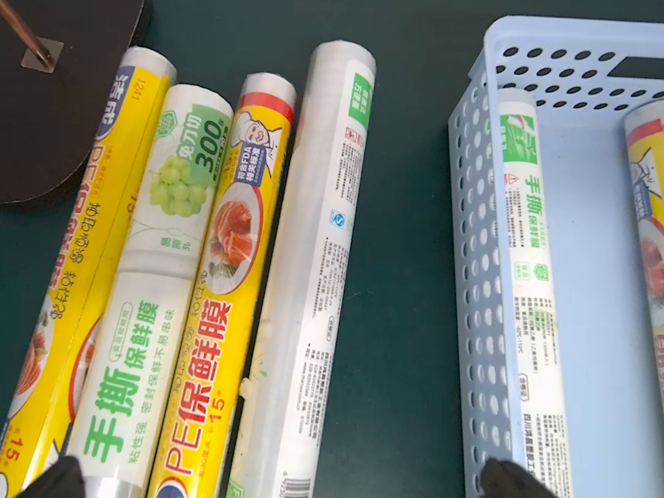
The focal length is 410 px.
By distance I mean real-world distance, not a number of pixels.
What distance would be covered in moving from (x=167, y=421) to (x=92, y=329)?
0.224 feet

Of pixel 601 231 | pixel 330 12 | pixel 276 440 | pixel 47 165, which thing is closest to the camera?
pixel 276 440

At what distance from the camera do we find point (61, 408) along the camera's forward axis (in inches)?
8.61

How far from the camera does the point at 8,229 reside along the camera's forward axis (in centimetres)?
27.4

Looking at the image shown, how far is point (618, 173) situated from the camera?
334mm

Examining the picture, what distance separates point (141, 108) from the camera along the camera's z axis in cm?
26.4

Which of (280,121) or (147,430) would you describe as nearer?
(147,430)

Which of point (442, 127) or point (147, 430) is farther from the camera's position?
point (442, 127)

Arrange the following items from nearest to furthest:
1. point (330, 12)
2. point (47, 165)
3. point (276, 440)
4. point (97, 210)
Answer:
point (276, 440)
point (97, 210)
point (47, 165)
point (330, 12)

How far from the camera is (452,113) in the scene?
1.056 feet

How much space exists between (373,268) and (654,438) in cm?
20.6

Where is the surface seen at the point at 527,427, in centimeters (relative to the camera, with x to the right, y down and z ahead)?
(10.3, 9.0, 23.5)

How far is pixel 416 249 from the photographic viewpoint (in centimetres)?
30.6

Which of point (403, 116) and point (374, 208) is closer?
point (374, 208)

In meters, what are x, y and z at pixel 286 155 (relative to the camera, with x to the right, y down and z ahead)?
(-0.034, -0.062, 0.290)

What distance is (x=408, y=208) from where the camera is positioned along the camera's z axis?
1.026 ft

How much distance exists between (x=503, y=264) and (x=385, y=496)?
0.15 metres

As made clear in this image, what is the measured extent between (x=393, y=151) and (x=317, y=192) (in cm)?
9.4

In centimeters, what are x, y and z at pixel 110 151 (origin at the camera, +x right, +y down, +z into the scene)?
(-14.4, -5.9, 25.4)

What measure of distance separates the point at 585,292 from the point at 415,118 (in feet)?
0.55

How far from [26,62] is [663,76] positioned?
0.45m

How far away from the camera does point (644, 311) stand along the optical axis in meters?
0.31

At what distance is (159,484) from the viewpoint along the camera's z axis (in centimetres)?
21.8
